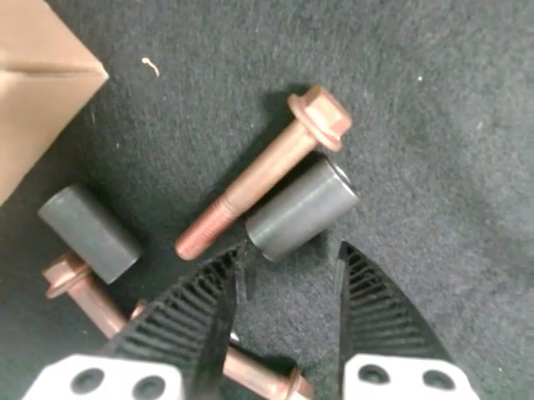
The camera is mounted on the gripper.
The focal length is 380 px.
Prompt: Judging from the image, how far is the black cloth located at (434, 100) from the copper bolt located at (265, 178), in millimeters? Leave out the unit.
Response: 57

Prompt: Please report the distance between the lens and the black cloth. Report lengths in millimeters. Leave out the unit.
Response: 115

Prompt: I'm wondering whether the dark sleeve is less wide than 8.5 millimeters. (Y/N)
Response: N

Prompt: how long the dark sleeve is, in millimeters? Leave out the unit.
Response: 39

